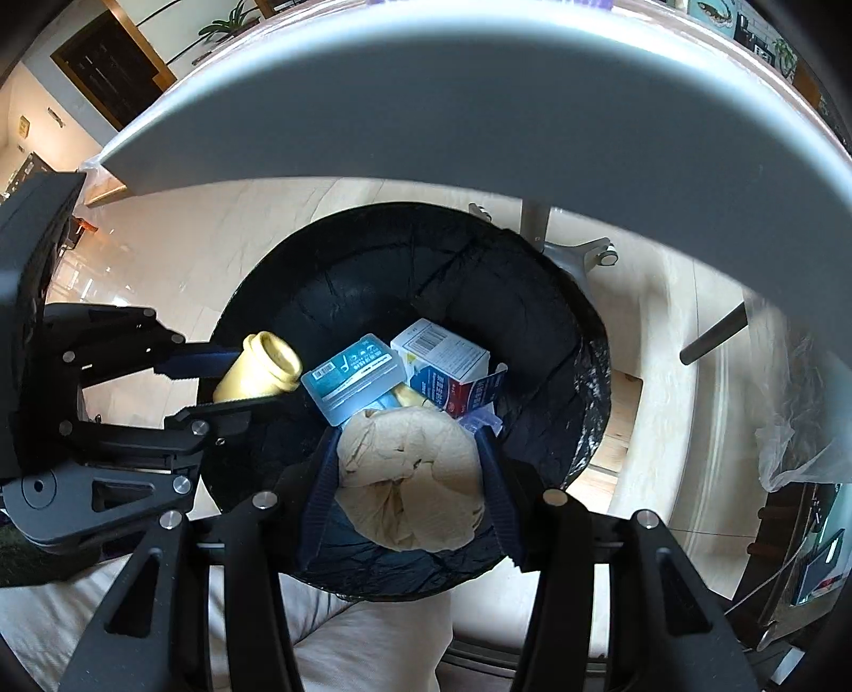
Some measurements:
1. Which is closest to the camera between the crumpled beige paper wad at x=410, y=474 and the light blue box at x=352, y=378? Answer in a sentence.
Out of the crumpled beige paper wad at x=410, y=474 and the light blue box at x=352, y=378, closest to the camera is the crumpled beige paper wad.
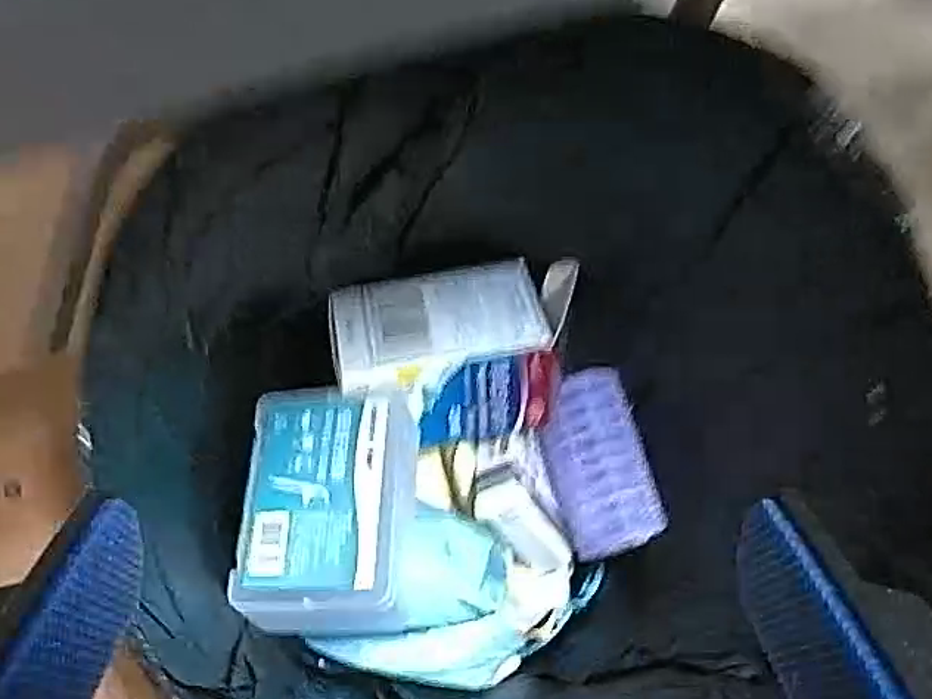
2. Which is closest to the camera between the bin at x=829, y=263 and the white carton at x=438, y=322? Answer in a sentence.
Out of the bin at x=829, y=263 and the white carton at x=438, y=322, closest to the camera is the bin.
